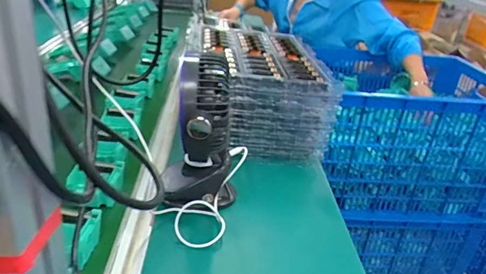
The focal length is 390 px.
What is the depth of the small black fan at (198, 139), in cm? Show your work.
Edge pixels: (210, 51), (218, 207)
Actual size ≈ 22.6 cm
Size in the image = sqrt((218 - 210)^2 + (207 - 51)^2) = 156 px
Distance from the camera = focal length * actual size / size in the image = 390 * 22.6 / 156 = 56.5 cm
